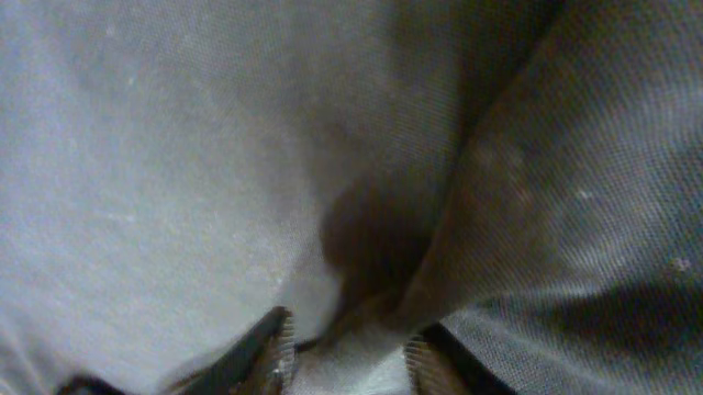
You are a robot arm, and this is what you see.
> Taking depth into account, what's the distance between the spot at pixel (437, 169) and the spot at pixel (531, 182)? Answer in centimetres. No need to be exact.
About 2 cm.
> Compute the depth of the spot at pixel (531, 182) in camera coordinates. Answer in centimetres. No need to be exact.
8 cm from the camera.
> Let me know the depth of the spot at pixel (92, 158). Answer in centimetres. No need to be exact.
Around 13 cm.
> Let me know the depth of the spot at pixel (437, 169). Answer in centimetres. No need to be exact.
The depth is 9 cm.
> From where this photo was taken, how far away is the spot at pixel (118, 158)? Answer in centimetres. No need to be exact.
Somewhere near 13 cm.
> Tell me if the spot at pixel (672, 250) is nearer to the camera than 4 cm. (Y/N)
N
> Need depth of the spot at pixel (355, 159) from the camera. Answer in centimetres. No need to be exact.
Roughly 10 cm from the viewpoint.
